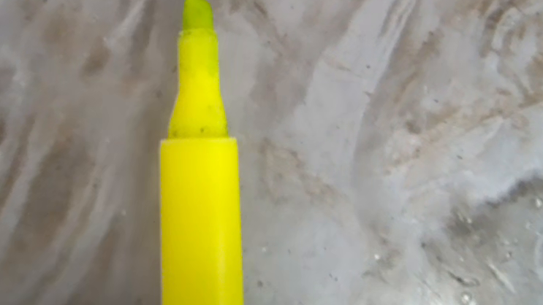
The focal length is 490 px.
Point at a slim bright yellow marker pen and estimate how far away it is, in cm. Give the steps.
Location: (202, 252)
Edge pixels: (161, 254), (240, 252)
Span in pixels = √((240 - 161)² + (254 - 252)²) = 79 px
True span ≈ 1.4 cm
Distance from the camera = focal length × true span / span in pixels = 490 × 1.4 / 79 = 8.7 cm
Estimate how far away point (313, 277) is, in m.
0.104
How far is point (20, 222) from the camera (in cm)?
9.9
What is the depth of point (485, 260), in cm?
10.9
